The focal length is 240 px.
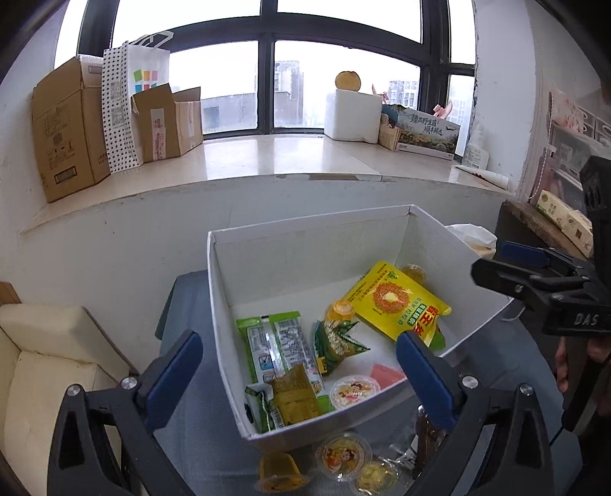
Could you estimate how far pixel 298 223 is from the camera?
10.50 inches

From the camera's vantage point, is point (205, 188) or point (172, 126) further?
point (172, 126)

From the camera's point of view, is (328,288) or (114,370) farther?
(114,370)

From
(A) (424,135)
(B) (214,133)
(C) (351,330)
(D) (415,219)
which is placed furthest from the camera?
(B) (214,133)

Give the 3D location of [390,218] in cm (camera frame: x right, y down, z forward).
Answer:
(12.7, -6.4, 31.2)

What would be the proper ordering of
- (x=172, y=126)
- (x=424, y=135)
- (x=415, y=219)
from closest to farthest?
1. (x=415, y=219)
2. (x=172, y=126)
3. (x=424, y=135)

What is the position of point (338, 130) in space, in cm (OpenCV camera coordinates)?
(12.0, -43.3, 66.6)

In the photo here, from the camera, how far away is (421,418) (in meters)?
0.182

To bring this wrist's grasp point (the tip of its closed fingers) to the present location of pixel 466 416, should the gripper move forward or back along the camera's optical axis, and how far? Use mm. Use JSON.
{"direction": "back", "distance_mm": 83}

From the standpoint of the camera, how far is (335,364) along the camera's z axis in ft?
0.758

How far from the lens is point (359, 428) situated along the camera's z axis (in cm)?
18.6

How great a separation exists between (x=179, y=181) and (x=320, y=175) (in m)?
0.247

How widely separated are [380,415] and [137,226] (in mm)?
472

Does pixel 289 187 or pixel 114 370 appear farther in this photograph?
pixel 114 370

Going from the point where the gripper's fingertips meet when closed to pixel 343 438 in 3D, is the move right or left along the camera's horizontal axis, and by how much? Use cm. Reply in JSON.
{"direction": "right", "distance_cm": 3.6}

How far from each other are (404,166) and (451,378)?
531 millimetres

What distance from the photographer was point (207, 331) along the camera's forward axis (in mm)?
275

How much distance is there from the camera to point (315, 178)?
0.379m

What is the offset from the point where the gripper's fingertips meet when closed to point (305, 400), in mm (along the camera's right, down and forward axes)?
(4, 91, 59)

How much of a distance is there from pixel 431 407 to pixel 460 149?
3.206 feet

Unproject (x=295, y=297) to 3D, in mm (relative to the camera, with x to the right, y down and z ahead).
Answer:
(-8, 47, 324)

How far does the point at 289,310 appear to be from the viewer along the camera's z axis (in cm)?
30.6

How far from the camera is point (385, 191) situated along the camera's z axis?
1.363 ft

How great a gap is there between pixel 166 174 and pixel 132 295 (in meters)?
0.286

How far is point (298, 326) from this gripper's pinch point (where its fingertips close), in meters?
0.146

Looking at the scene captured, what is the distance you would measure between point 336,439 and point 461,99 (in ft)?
3.713

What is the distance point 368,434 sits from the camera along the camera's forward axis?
180 millimetres
